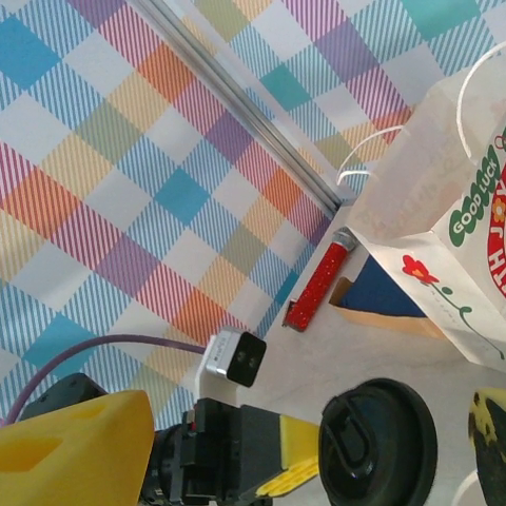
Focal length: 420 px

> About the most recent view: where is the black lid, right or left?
right
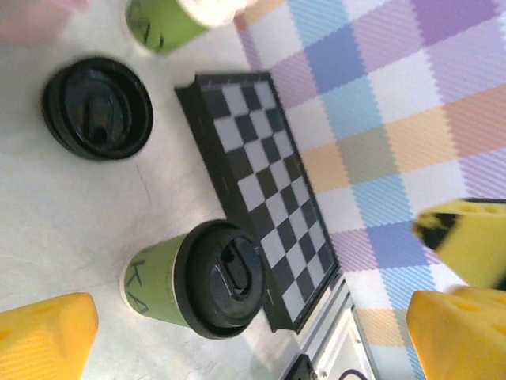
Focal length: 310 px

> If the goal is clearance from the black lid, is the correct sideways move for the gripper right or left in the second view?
right
